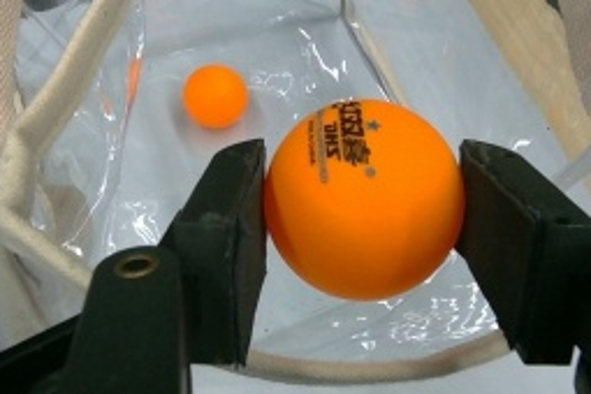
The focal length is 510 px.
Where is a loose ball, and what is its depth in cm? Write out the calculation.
Position in the image: (216, 93)
Endpoints: (192, 74), (238, 120)
Size in the image = √((238 - 192)² + (120 - 74)²) = 65 px
Real size ≈ 4.0 cm
Depth = focal length × real size / size in the image = 510 × 4.0 / 65 = 31.4 cm
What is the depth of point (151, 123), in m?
0.328
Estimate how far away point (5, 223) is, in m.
0.085
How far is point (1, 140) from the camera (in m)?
0.171
